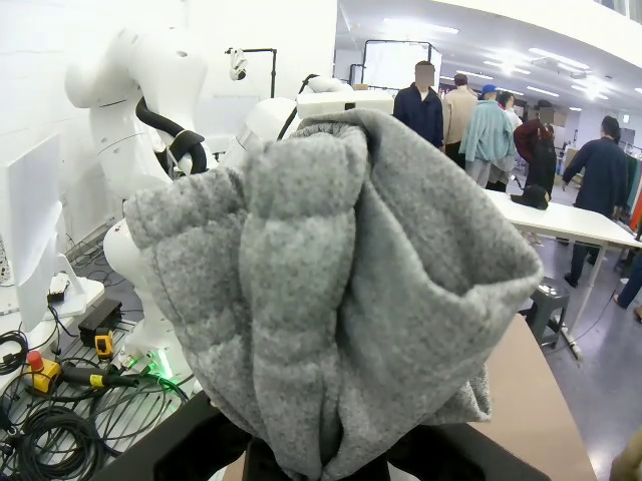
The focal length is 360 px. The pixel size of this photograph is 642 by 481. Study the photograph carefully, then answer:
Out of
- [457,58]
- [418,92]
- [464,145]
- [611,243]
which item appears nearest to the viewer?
[611,243]

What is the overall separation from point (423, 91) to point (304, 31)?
1.441 m

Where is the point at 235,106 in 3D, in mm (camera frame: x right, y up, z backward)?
(-633, 1048, -2489)

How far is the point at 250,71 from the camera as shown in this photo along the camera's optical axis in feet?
7.735

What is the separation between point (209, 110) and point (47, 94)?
1314mm

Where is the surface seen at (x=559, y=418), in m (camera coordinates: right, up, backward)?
(0.439, -0.312, -0.518)

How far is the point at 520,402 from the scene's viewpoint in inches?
22.26

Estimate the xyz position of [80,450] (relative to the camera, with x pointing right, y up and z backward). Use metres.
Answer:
(-0.466, -0.390, -0.515)

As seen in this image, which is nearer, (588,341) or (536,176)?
(588,341)

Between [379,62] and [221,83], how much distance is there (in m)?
2.492

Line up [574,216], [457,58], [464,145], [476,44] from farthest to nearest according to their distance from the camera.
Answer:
[457,58]
[476,44]
[464,145]
[574,216]

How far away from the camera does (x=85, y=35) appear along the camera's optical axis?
2.162 metres

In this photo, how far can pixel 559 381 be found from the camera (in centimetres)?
174.1

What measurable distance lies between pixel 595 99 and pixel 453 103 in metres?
3.964

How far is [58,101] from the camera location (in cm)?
212.7

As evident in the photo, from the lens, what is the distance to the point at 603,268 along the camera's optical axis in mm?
3264

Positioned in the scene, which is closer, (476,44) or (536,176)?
(536,176)

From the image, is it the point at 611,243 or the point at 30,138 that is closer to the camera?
the point at 611,243

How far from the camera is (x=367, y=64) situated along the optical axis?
4.173 metres

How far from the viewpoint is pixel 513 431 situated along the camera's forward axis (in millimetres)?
504

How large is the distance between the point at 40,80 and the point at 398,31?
179.27 inches

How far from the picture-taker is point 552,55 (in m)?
3.934

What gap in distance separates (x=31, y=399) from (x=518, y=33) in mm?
5238
